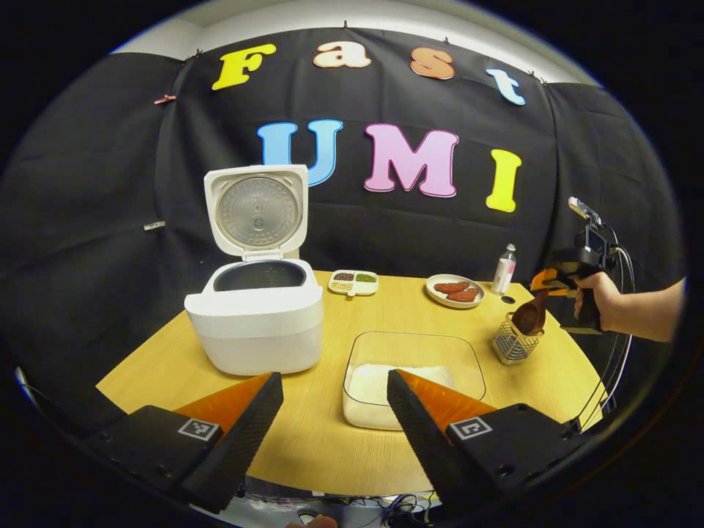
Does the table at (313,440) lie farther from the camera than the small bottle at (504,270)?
No
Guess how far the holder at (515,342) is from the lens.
About 39.6 centimetres
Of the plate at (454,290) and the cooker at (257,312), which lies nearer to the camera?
The cooker
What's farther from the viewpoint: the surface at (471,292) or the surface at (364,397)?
The surface at (471,292)
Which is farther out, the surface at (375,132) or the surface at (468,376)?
The surface at (375,132)
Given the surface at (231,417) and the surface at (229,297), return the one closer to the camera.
The surface at (231,417)
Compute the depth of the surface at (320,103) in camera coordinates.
About 67.7 centimetres
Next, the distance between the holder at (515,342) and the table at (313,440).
About 45.2 centimetres
